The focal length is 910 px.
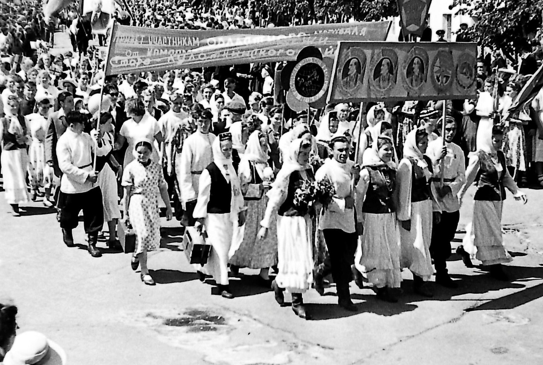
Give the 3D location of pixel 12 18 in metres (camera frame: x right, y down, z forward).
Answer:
(-9.58, -6.05, 33.64)

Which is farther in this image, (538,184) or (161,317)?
(538,184)

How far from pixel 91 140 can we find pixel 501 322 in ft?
16.0

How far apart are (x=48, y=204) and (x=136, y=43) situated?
3.33 metres

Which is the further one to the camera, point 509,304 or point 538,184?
point 538,184

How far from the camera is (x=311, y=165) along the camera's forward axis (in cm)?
868

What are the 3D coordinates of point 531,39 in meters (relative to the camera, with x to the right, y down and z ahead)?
(4.65, -2.57, 16.34)

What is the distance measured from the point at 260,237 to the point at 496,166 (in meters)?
2.55

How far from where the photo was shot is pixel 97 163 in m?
10.3

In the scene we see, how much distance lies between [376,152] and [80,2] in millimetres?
17106

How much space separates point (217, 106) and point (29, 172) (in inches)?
113

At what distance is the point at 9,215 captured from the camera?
12.3 meters

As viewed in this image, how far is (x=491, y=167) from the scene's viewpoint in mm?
9184

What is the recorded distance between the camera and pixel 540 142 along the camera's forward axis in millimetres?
14275

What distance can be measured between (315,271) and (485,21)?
9652 millimetres

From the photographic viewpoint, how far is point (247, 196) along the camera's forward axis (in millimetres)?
9189

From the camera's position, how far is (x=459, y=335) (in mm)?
7704

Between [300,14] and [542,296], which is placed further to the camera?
[300,14]

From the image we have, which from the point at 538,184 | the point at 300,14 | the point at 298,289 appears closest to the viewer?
the point at 298,289

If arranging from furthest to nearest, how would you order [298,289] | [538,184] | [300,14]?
[300,14] → [538,184] → [298,289]

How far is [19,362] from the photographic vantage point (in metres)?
4.53

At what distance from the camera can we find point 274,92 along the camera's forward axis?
9933mm

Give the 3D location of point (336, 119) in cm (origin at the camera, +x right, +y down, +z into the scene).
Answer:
(79, -76, 1111)
